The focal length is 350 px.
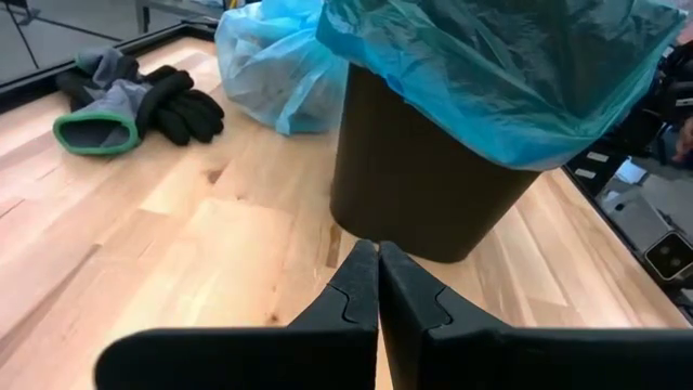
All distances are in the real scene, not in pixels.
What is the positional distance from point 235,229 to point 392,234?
14.1 centimetres

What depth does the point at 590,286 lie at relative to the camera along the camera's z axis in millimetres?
363

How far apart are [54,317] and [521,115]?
0.312 m

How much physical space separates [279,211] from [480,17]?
9.03 inches

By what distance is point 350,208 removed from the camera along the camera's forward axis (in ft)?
1.061

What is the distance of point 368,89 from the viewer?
0.249 meters

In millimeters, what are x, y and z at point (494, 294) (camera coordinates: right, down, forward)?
(133, 87, 321)

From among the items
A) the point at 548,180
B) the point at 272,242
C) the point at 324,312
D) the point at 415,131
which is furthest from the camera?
the point at 548,180

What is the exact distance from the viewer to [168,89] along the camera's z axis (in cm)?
42.4

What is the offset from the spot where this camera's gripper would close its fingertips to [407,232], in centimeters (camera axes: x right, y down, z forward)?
(4.3, 1.1, 20.9)

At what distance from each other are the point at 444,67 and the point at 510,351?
19.8cm

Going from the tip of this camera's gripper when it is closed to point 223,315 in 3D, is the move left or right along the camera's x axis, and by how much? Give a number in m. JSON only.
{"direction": "left", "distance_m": 0.096}

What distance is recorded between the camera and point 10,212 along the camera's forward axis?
261mm

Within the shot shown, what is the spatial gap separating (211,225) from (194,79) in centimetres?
32.7

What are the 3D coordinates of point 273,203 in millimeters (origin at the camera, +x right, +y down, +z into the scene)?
(-74, 4, 345)

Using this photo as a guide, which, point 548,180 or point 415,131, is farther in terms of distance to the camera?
point 548,180

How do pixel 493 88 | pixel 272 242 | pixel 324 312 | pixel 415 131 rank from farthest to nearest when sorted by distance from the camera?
pixel 272 242, pixel 415 131, pixel 493 88, pixel 324 312

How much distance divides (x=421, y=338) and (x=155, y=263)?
250 mm

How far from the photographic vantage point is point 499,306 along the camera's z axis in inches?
12.21

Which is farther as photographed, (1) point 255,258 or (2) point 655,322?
(2) point 655,322

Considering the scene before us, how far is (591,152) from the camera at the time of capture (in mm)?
778

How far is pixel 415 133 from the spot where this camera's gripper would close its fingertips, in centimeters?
16.2

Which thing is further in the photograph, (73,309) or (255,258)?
(255,258)

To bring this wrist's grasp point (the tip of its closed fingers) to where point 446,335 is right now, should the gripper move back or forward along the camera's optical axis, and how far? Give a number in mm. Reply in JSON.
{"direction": "back", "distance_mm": 54}

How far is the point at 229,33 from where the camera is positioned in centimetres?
45.6

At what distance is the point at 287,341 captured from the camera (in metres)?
0.034

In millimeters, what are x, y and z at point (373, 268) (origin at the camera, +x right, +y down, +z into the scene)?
(6, 17, 85)
